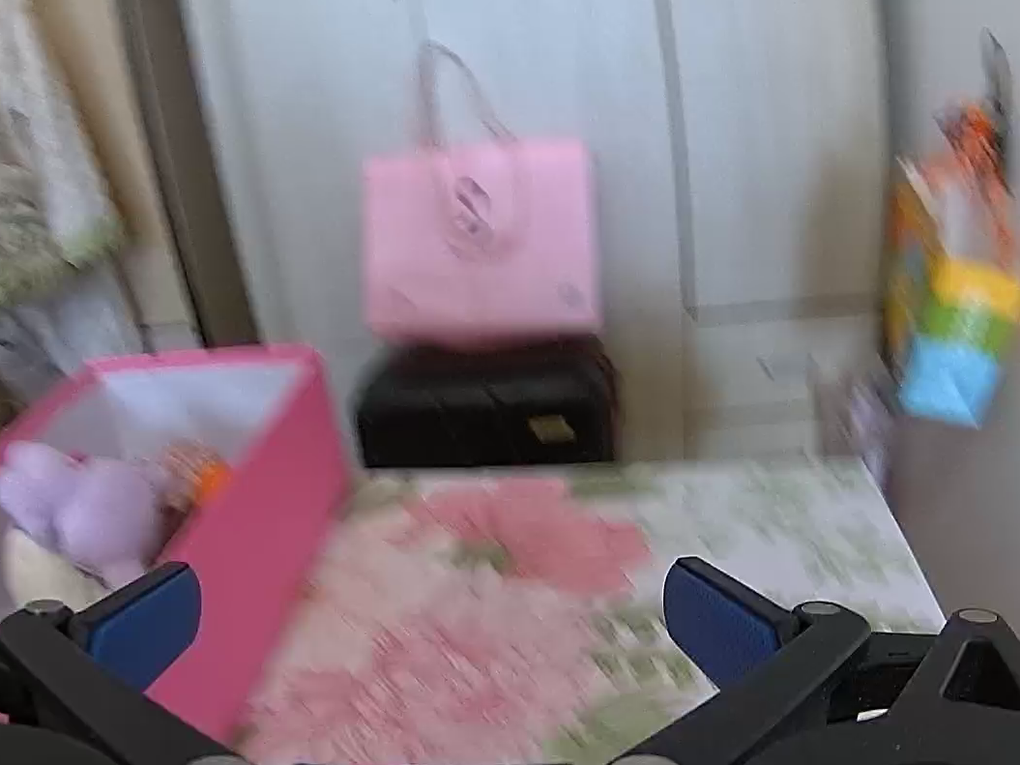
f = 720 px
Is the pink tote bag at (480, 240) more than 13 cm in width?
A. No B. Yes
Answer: B.
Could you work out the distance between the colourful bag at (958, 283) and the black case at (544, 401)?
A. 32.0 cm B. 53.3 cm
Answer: B.
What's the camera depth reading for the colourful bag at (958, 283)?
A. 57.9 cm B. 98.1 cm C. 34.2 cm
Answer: A.
